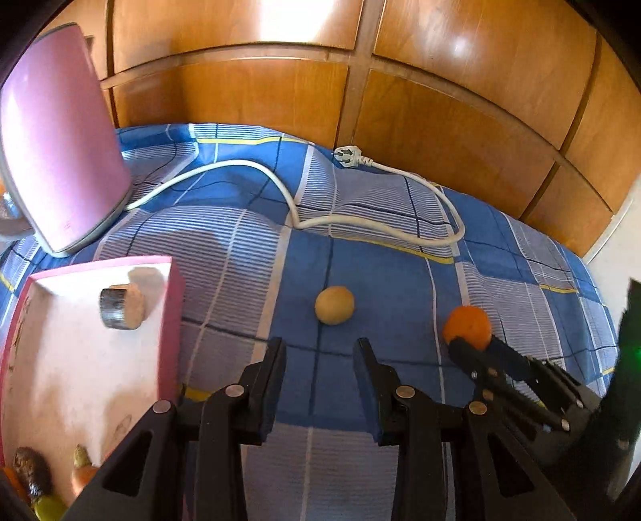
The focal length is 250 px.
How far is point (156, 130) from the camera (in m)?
0.249
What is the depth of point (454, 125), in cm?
25.8
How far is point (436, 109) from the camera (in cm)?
24.5
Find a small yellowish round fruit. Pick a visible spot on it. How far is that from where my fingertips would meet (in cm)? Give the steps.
Where the fingertips would meet: at (317, 343), depth ≈ 13.1 cm
Small yellowish round fruit: at (335, 303), depth ≈ 16.1 cm
Ahead = object depth − fingertip depth = 16.1 − 13.1 = 3.0 cm
Right of the fingertips ≈ 1.1 cm
Down from the fingertips ≈ -1.9 cm
Total distance = √(ahead² + right² + down²) = √(3.0² + 1.1² + (-1.9)²) = 3.7 cm
